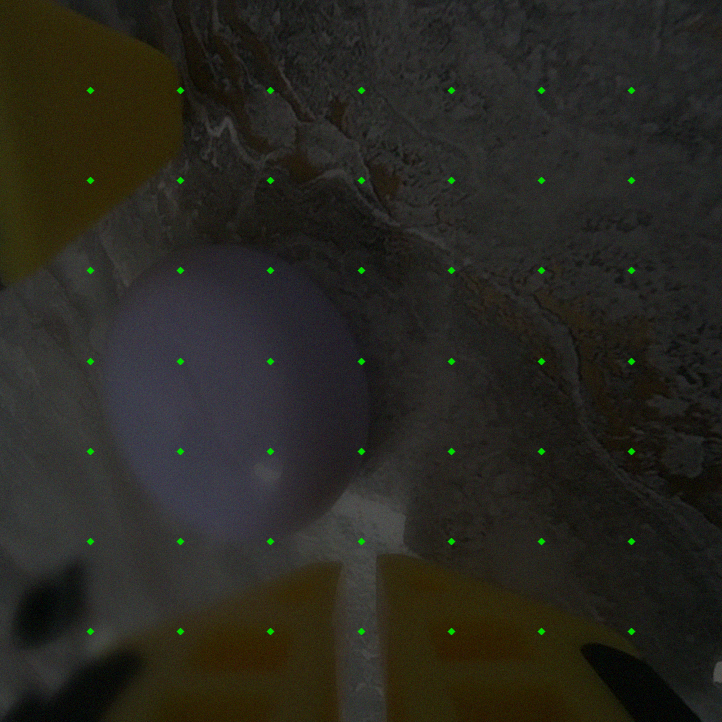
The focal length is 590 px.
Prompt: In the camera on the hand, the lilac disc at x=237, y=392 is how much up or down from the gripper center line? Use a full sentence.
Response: The tool-frame vertical offset from the gripper line to the lilac disc at x=237, y=392 comes out to 2.7 centimeters up.

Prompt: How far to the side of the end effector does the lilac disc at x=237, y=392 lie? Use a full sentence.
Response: Centering the tool tip on the lilac disc at x=237, y=392 calls for a sideways translation of 2.0 centimeters left.

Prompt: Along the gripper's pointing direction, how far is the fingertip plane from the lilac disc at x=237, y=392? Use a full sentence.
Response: The remaining forward travel before the fingers are even with the lilac disc at x=237, y=392 is 1.4 centimeters.

